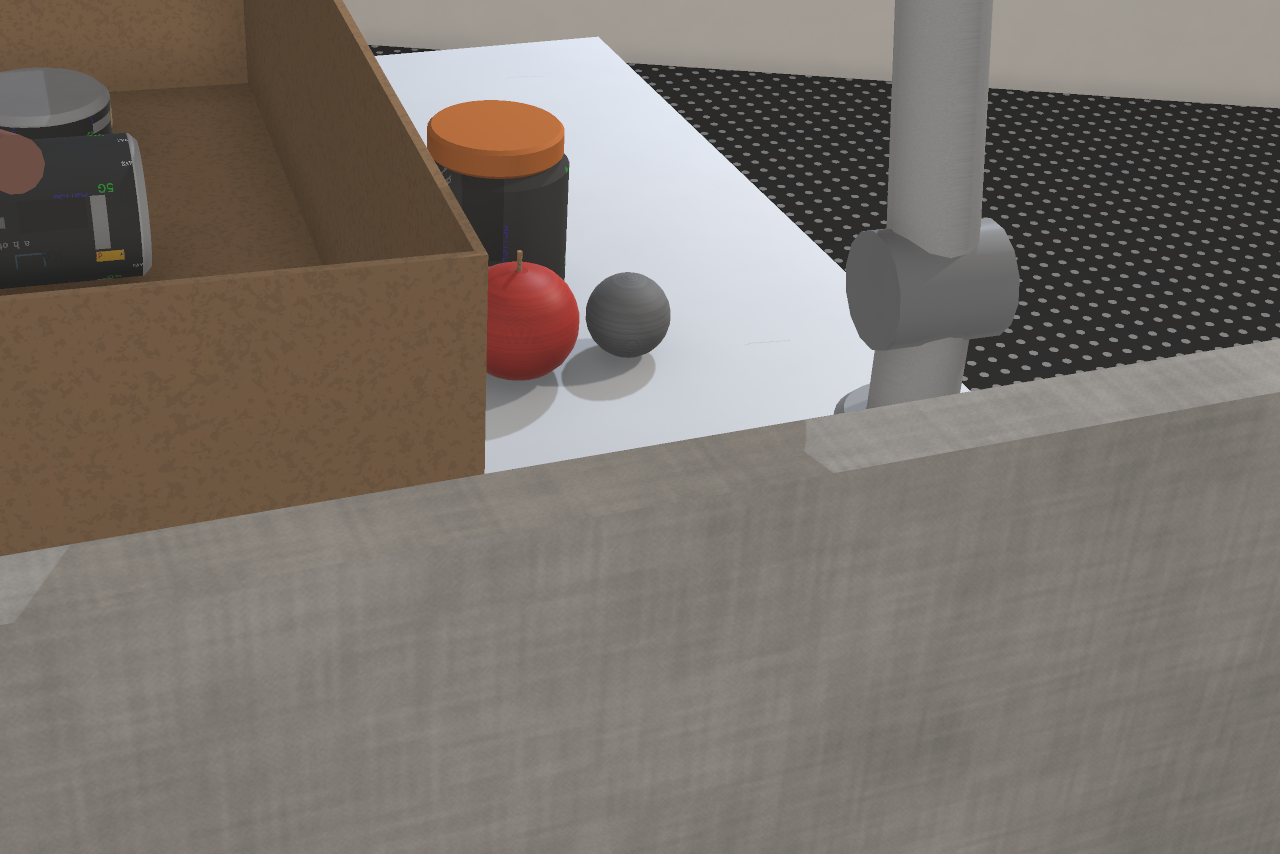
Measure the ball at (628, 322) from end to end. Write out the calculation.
Real size ≈ 4.2 cm
Opposite edges: (628, 272), (628, 357)
Size in pixels = 357 - 272 = 85 px
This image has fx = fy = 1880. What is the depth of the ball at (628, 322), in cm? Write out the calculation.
Distance = focal length · real size / size in pixels = 1880 · 4.2 / 85 = 92.9 cm
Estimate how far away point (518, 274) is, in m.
0.901
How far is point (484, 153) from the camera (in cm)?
92.2
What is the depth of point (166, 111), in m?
1.177
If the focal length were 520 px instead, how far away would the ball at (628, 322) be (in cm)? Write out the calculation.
Distance = focal length · real size / size in pixels = 520 · 4.2 / 85 = 25.7 cm
